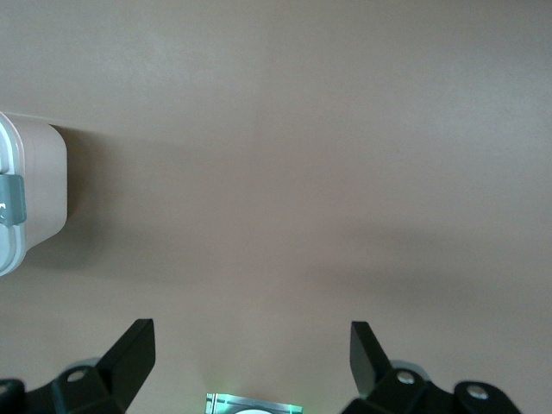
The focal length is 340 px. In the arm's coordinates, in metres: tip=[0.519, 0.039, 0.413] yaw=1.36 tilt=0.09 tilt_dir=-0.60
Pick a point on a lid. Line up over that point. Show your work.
Lid: at (12, 183)
Going straight down, the gripper lands at: (278, 194)
Error right in the image ≈ -0.330 m
Error up in the image ≈ 0.041 m
Image right, in the arm's axes = (cos(yaw), sin(yaw)) = (cos(1.36), sin(1.36)) = (0.209, 0.978)
Image up, in the arm's axes = (-sin(yaw), cos(yaw)) = (-0.978, 0.209)
Move = error right × image right + error up × image up = -0.330 × (0.209, 0.978) + 0.041 × (-0.978, 0.209) = (-0.109, -0.314) m
Target = tip + move = (0.519, 0.039) + (-0.109, -0.314) = (0.410, -0.275) m
Length of the move = √((-0.109)² + (-0.314)²) = 0.332 m
Lined up before the move (within 0.02 m)? 0.332 ≥ 0.02, so no
